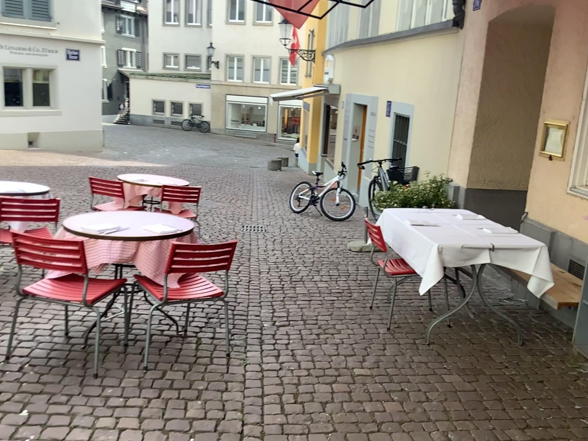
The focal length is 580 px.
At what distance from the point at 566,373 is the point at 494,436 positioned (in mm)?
1041

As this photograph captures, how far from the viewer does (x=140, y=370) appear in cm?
341

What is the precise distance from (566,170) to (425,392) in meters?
2.25

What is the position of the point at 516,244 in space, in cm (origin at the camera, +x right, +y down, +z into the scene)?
(145, 16, 379)

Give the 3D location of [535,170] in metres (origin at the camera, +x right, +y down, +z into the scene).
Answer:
(1.98, -0.41, 4.76)

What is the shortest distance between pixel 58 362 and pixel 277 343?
1.38 metres

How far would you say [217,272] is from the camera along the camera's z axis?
3369 millimetres

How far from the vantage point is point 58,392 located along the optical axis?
10.0ft

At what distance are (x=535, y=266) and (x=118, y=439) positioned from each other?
2.72 metres

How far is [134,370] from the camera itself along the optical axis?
3.40 metres

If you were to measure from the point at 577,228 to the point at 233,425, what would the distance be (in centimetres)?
296

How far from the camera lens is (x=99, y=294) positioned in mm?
3225

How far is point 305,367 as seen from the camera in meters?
3.56

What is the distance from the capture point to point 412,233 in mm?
4118

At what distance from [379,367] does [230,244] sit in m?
1.19

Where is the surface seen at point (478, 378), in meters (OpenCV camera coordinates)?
(1.11, 0.96, 3.51)

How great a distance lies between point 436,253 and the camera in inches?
149

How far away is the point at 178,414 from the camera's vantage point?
2.90 meters
